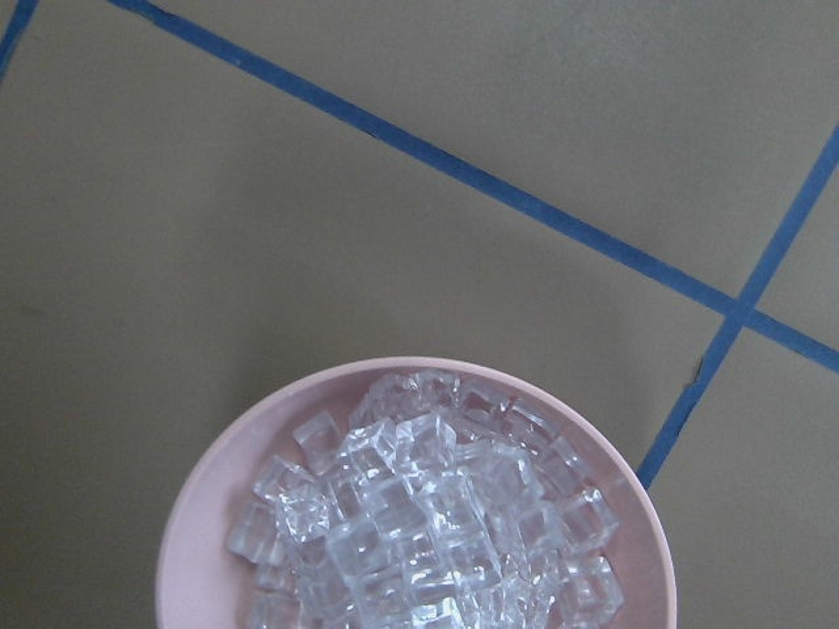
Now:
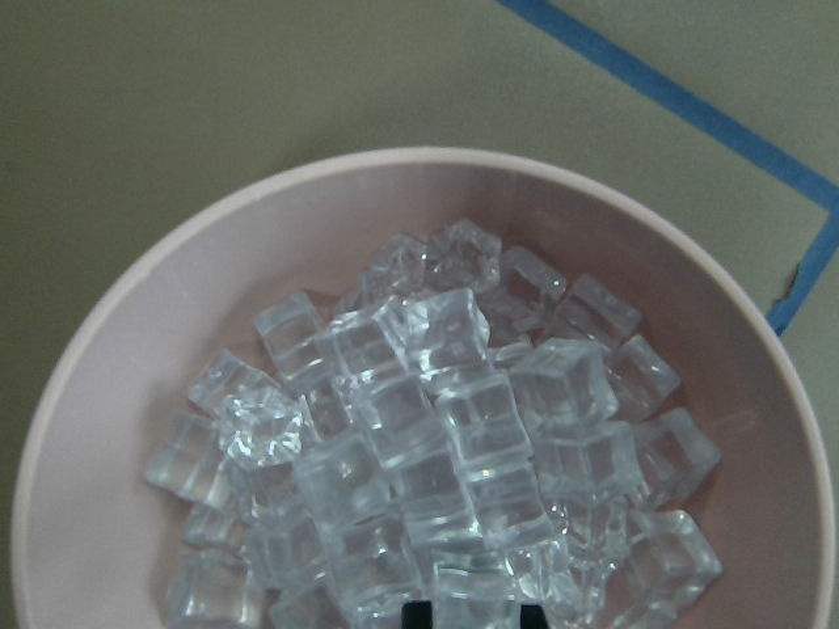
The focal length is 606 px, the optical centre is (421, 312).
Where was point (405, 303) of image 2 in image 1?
[396, 421]
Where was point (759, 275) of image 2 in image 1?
[672, 368]
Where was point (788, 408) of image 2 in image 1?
[642, 504]
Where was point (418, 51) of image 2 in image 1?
[401, 219]
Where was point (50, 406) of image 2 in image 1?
[173, 523]
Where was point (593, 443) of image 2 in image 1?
[529, 515]
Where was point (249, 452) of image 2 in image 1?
[295, 532]
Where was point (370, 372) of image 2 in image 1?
[374, 470]
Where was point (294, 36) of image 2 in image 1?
[309, 214]
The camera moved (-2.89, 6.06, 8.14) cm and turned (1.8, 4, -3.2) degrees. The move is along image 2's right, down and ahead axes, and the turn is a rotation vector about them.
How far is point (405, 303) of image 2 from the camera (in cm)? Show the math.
Match in image 1: (396, 421)
Lens distortion: small
Corrected for the turn = (396, 421) rotated by (-1.8, -4, 3.2) degrees = (346, 439)
Shift in y = 439 − 303 = 136 px
Pixels from centre = 439 − 312 = 127 px
Depth = (focal length × move down − pixels from centre × move ahead) ÷ shift = (606 × 6.06 − 127 × 8.14) ÷ 136 = (3672.36 − 1033.78) ÷ 136 = 2638.58 ÷ 136 = 19.4 cm
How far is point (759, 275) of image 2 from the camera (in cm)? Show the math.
Match in image 1: (672, 368)
Lens distortion: small
Corrected for the turn = (672, 368) rotated by (-1.8, -4, 3.2) degrees = (621, 398)
Shift in x = 621 − 759 = -138 px
Pixels from centre = 621 − 421 = 200 px
Depth = (focal length × move right − pixels from centre × move ahead) ÷ shift = (606 × (-2.89) − 200 × 8.14) ÷ (-138) = (-1751.34 − 1628) ÷ (-138) = -3379.34 ÷ (-138) = 24.5 cm
